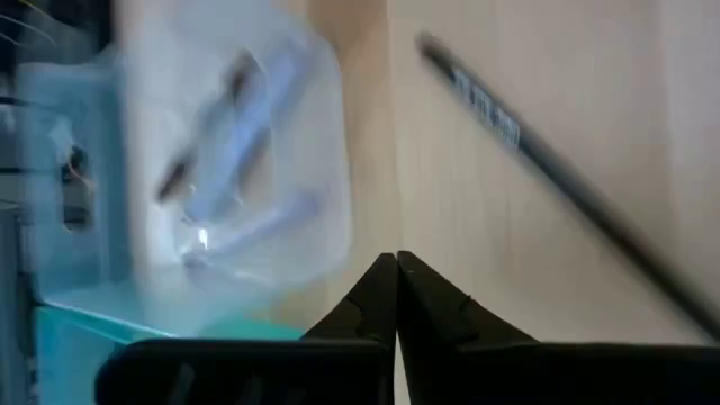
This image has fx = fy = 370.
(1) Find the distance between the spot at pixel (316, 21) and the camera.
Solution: It's 6.9 inches away.
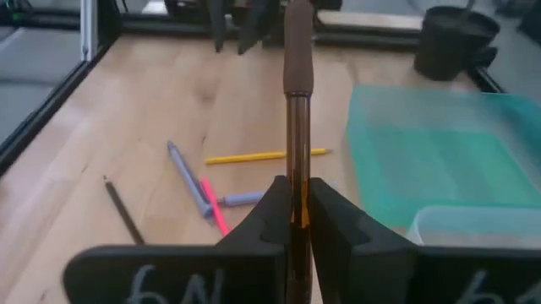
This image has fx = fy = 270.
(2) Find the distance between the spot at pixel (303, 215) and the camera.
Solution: It's 3.7 inches away.
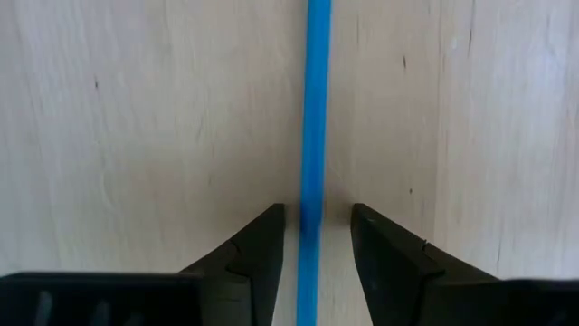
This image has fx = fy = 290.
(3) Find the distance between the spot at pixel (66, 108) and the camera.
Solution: It's 3.7 inches away.
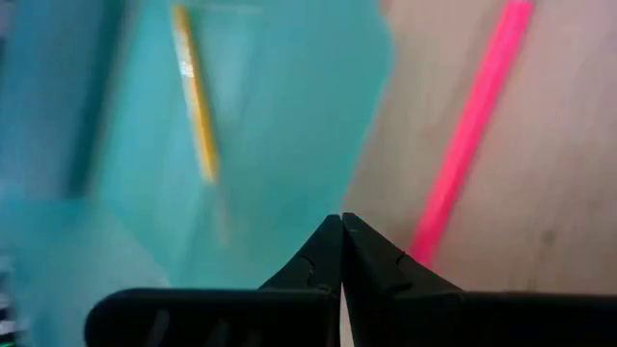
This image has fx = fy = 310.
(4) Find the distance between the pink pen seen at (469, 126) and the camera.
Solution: It's 3.8 inches away.
